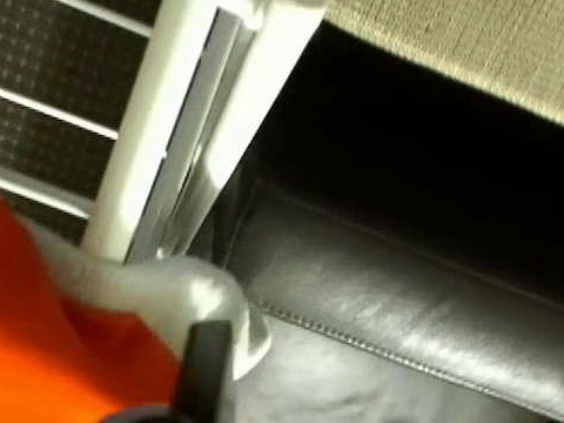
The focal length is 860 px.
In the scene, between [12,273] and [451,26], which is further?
[451,26]

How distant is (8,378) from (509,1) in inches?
17.84

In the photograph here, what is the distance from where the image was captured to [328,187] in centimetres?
66.1

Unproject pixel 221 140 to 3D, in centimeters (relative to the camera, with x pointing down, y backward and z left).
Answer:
(-2.1, -26.0, 1.8)

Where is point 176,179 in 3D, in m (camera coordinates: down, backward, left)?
(-0.009, -0.256, 0.031)

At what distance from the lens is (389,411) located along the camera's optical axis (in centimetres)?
103.1

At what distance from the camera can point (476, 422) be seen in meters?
1.042

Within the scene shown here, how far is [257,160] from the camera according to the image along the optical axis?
2.162ft

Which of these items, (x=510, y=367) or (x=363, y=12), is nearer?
(x=363, y=12)

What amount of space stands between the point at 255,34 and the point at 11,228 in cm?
8.5

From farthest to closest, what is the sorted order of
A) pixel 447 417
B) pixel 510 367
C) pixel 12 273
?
pixel 447 417 → pixel 510 367 → pixel 12 273

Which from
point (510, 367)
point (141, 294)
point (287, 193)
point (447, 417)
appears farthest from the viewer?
point (447, 417)

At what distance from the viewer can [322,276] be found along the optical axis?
0.667 meters

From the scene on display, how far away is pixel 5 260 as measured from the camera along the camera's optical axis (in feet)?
0.726

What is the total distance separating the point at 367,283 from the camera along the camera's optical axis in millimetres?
669

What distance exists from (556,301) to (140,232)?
50.1cm

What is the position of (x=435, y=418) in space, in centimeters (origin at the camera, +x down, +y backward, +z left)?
(25.4, -103.6, -18.8)

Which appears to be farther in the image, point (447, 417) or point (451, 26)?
point (447, 417)

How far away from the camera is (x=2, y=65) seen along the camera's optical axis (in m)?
1.242

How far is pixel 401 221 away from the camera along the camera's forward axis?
26.32 inches

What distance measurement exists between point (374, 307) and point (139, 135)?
1.530ft

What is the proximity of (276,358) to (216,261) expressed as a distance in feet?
1.103

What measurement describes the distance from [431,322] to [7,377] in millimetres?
508
